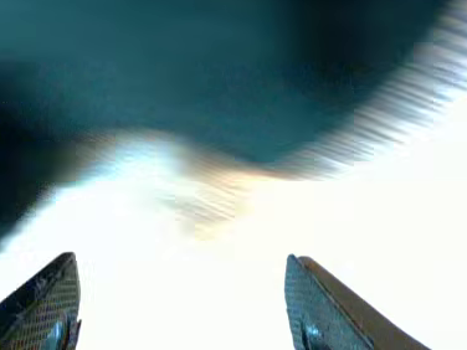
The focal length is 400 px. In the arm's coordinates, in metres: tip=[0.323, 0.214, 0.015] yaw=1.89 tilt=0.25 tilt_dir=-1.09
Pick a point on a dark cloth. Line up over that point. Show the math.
Dark cloth: pixel (46, 27)
Spot straight below the gripper: (213, 203)
Offset right in the picture ≈ -0.046 m
Offset up in the picture ≈ 0.050 m
Picture right, in the arm's axes = (cos(yaw), sin(yaw)) = (cos(1.89), sin(1.89)) = (-0.314, 0.949)
Picture up, in the arm's axes = (-sin(yaw), cos(yaw)) = (-0.949, -0.314)
Move = offset right × picture right + offset up × picture up = -0.046 × (-0.314, 0.949) + 0.050 × (-0.949, -0.314) = (-0.033, -0.059) m
Goal = tip + move = (0.323, 0.214) + (-0.033, -0.059) = (0.290, 0.155) m
Length of the move = √((-0.033)² + (-0.059)²) = 0.068 m
Already lined up (within 0.02 m)? 0.068 ≥ 0.02, so no
